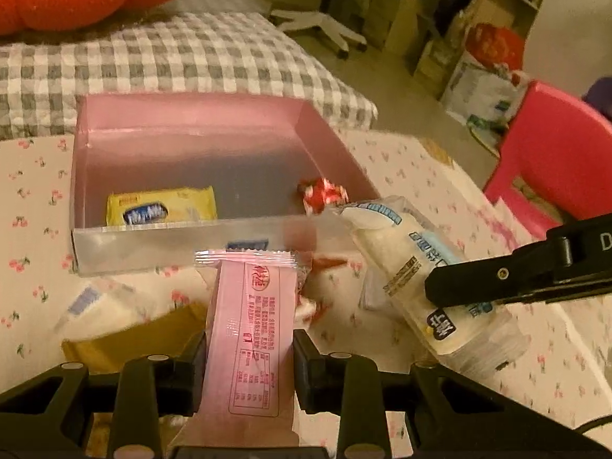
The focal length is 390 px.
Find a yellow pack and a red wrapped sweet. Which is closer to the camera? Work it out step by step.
Yellow pack: pixel (161, 210), depth: about 29.1 cm
Red wrapped sweet: pixel (323, 194), depth: about 33.3 cm
Depths: 29.1 < 33.3
Closer to the camera: yellow pack
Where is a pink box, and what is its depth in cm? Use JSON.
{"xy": [168, 252], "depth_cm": 27.3}
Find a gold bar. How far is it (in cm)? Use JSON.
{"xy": [141, 339], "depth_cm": 22.5}
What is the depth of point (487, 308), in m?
0.153
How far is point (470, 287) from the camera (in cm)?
14.6
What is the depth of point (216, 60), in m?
0.426
